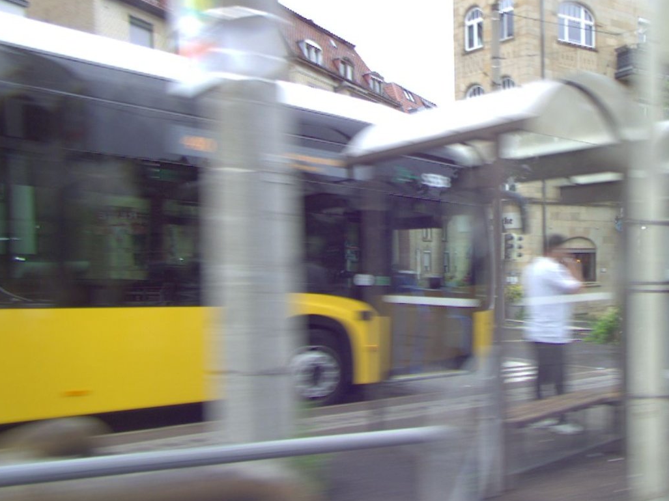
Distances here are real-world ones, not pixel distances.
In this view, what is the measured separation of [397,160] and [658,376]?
16.2 feet

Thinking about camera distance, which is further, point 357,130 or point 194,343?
point 194,343

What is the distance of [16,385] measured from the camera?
5.20m

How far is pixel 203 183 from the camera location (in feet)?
12.1

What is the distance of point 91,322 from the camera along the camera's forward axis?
551cm

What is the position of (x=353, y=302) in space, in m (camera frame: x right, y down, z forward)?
(0.22, 0.55, 6.97)

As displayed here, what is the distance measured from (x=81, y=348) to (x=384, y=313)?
3.05 m

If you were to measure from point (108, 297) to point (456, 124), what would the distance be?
3191 mm

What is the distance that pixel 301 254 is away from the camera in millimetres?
3706

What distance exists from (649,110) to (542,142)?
2778 mm

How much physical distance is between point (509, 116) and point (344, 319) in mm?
3396

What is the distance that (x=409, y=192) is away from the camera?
9.03 metres

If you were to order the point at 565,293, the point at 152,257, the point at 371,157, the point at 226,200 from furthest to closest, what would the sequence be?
1. the point at 152,257
2. the point at 565,293
3. the point at 371,157
4. the point at 226,200

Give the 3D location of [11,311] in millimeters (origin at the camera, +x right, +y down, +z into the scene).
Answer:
(-2398, 449, 5198)

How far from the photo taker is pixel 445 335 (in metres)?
7.91

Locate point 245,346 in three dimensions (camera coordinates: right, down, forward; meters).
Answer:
(-0.47, 0.51, 3.59)

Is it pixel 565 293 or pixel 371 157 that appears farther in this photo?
pixel 565 293

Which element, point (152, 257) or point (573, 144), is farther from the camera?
point (152, 257)

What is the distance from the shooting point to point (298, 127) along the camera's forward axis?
368 cm

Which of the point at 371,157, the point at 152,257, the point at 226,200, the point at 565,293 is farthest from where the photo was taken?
the point at 152,257

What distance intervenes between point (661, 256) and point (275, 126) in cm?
215

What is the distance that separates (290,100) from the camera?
3.73 metres

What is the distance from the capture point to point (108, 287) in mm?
5584
